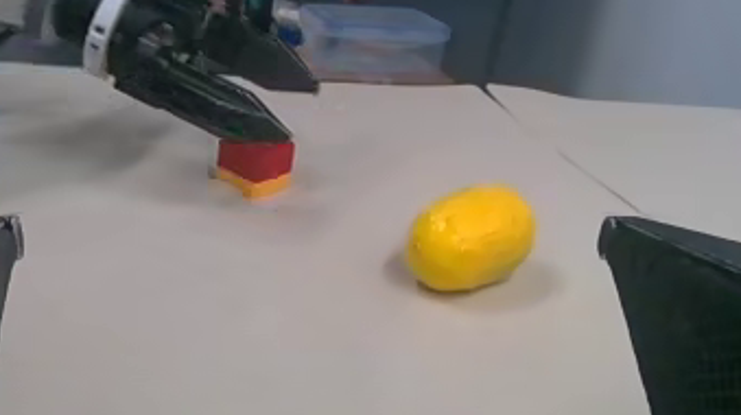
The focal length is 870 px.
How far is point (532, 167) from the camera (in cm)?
55.9
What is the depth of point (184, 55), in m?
0.44
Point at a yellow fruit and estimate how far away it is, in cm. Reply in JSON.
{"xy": [475, 234], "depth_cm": 37.8}
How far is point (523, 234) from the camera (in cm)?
38.9
